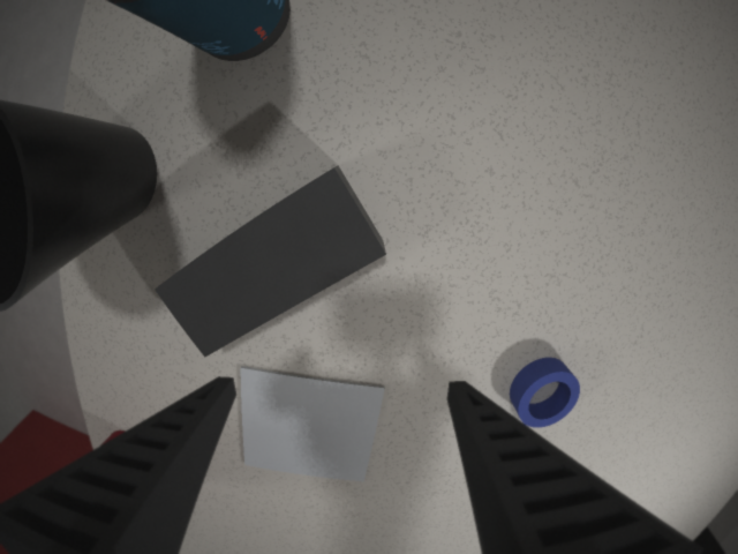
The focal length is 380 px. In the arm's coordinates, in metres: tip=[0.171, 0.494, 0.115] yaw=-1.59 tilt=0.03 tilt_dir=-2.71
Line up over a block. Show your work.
Block: at (273, 263)
Where the gripper would land: (351, 266)
Error right in the picture ≈ -0.037 m
Error up in the picture ≈ 0.010 m
Picture right, in the arm's axes = (cos(yaw), sin(yaw)) = (cos(-1.59), sin(-1.59)) = (-0.019, -1.000)
Picture up, in the arm's axes = (-sin(yaw), cos(yaw)) = (1.000, -0.019)
Move = error right × picture right + error up × picture up = -0.037 × (-0.019, -1.000) + 0.010 × (1.000, -0.019) = (0.011, 0.037) m
New position = tip + move = (0.171, 0.494) + (0.011, 0.037) = (0.182, 0.531) m
Distance to move = √(0.011² + 0.037²) = 0.039 m
Lined up before the move (within 0.02 m)? 0.039 ≥ 0.02, so no
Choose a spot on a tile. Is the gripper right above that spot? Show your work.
Tile: at (308, 424)
Where the gripper would land: (351, 266)
Error right in the picture ≈ -0.031 m
Error up in the picture ≈ -0.113 m
Picture right, in the arm's axes = (cos(yaw), sin(yaw)) = (cos(-1.59), sin(-1.59)) = (-0.019, -1.000)
Picture up, in the arm's axes = (-sin(yaw), cos(yaw)) = (1.000, -0.019)
Move = error right × picture right + error up × picture up = -0.031 × (-0.019, -1.000) + (-0.113) × (1.000, -0.019) = (-0.112, 0.033) m
New position = tip + move = (0.171, 0.494) + (-0.112, 0.033) = (0.059, 0.527) m
Distance to move = √((-0.112)² + 0.033²) = 0.117 m
Lined up (within 0.02 m)? 0.117 ≥ 0.02, so no
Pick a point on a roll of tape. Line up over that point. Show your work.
Roll of tape: at (551, 404)
Where the gripper would land: (351, 266)
Error right in the picture ≈ 0.142 m
Error up in the picture ≈ -0.098 m
Picture right, in the arm's axes = (cos(yaw), sin(yaw)) = (cos(-1.59), sin(-1.59)) = (-0.019, -1.000)
Picture up, in the arm's axes = (-sin(yaw), cos(yaw)) = (1.000, -0.019)
Move = error right × picture right + error up × picture up = 0.142 × (-0.019, -1.000) + (-0.098) × (1.000, -0.019) = (-0.101, -0.140) m
New position = tip + move = (0.171, 0.494) + (-0.101, -0.140) = (0.070, 0.354) m
Distance to move = √((-0.101)² + (-0.140)²) = 0.173 m
Lined up before the move (within 0.02 m)? 0.173 ≥ 0.02, so no
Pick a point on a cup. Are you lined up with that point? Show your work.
Cup: at (63, 189)
Where the gripper would land: (351, 266)
Error right in the picture ≈ -0.104 m
Error up in the picture ≈ 0.059 m
Picture right, in the arm's axes = (cos(yaw), sin(yaw)) = (cos(-1.59), sin(-1.59)) = (-0.019, -1.000)
Picture up, in the arm's axes = (-sin(yaw), cos(yaw)) = (1.000, -0.019)
Move = error right × picture right + error up × picture up = -0.104 × (-0.019, -1.000) + 0.059 × (1.000, -0.019) = (0.061, 0.103) m
New position = tip + move = (0.171, 0.494) + (0.061, 0.103) = (0.232, 0.597) m
Distance to move = √(0.061² + 0.103²) = 0.120 m
Lined up (within 0.02 m)? 0.120 ≥ 0.02, so no
